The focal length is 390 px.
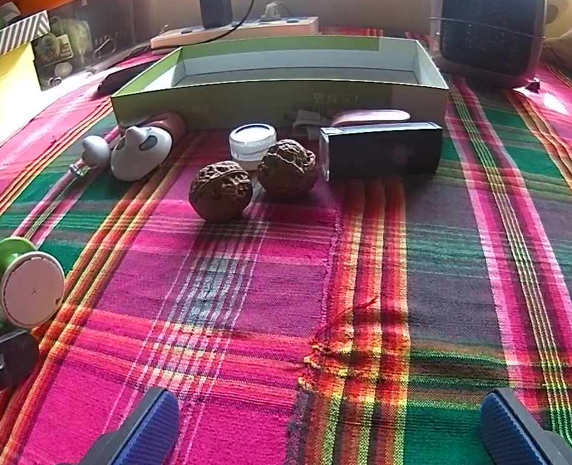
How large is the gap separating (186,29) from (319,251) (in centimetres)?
56.2

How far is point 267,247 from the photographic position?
0.551ft

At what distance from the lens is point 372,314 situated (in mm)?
136

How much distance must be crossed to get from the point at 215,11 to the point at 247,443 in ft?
1.913

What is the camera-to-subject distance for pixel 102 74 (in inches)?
19.42

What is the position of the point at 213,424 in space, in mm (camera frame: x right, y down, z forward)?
(-24, 58, 108)

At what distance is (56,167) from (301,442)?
27.5cm

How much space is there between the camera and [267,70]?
14.46 inches

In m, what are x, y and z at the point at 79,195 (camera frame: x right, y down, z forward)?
(-0.134, -0.027, 0.226)

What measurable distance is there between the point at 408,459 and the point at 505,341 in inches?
2.31

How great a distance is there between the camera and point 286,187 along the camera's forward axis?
184mm

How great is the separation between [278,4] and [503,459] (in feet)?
2.064

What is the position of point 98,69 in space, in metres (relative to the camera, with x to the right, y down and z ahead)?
(-0.328, -0.290, 0.574)

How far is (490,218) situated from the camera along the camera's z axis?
174 mm

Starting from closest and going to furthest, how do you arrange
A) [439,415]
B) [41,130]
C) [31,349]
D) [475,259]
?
1. [439,415]
2. [31,349]
3. [475,259]
4. [41,130]

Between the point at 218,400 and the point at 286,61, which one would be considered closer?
the point at 218,400

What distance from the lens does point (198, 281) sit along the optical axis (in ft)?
0.513

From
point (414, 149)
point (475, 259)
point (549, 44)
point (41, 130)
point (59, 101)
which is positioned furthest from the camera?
point (549, 44)

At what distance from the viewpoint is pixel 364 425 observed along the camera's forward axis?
0.103 m

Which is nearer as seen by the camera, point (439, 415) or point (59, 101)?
point (439, 415)

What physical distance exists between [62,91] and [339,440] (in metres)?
0.609

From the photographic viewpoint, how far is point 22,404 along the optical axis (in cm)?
11.4

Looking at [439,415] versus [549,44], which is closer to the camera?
[439,415]
